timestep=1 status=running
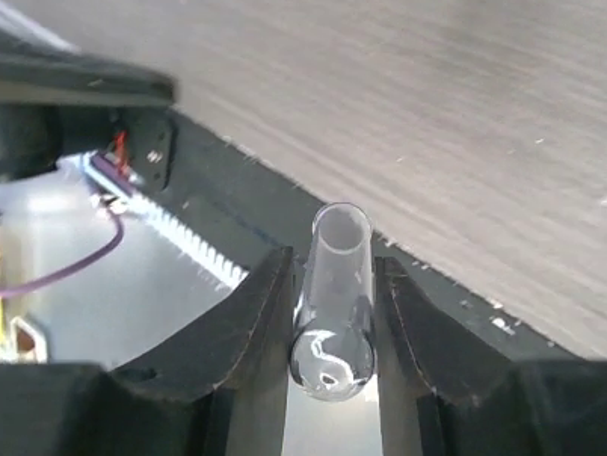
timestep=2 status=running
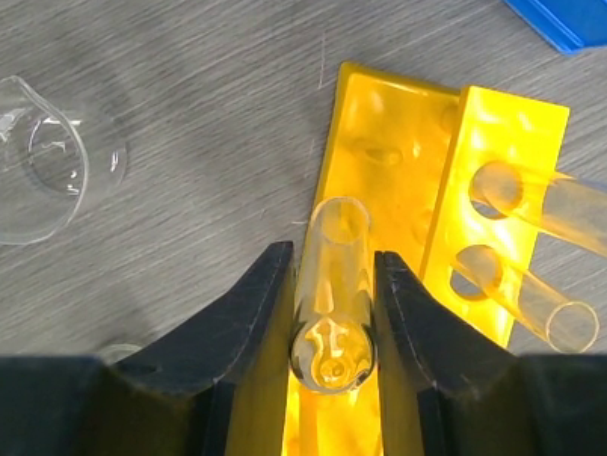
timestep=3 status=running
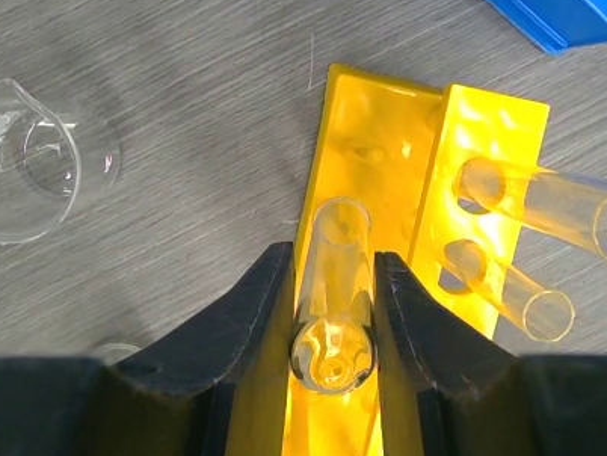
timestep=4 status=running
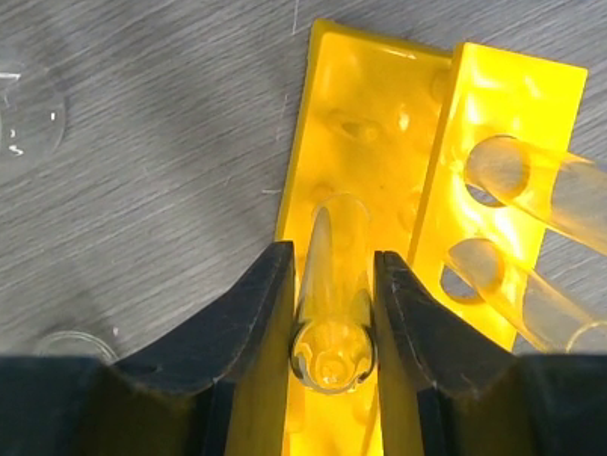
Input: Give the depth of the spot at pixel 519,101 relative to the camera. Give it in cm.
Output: 16.3 centimeters
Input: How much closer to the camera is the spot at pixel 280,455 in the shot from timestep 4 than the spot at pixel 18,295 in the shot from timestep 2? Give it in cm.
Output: 18.8 centimeters
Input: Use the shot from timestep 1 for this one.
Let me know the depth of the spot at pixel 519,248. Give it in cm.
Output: 34.3 centimeters
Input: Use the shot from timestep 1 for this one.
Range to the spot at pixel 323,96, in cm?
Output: 41.0 centimeters
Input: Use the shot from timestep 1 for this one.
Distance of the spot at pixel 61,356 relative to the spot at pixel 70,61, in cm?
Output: 75.8 centimeters
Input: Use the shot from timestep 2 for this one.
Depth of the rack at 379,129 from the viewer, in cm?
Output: 27.9 centimeters
